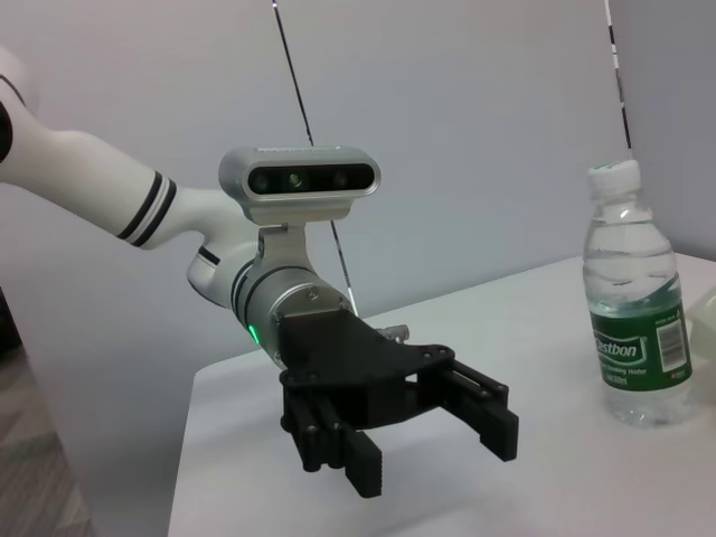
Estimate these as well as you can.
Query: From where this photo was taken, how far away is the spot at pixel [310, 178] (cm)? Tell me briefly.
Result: 39 cm.
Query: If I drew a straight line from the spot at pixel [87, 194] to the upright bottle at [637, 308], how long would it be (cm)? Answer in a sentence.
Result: It's about 39 cm.
